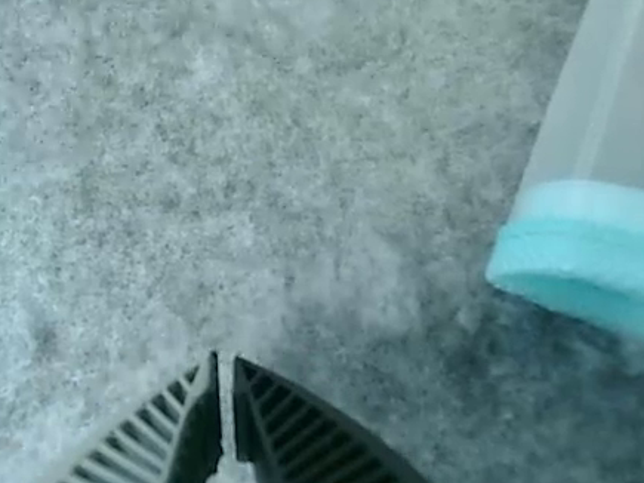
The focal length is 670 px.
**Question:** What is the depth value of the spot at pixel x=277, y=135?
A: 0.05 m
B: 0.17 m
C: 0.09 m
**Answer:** B

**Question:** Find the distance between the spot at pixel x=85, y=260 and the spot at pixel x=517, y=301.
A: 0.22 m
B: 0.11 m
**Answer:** B

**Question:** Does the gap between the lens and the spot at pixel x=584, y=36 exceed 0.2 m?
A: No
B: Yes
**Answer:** A

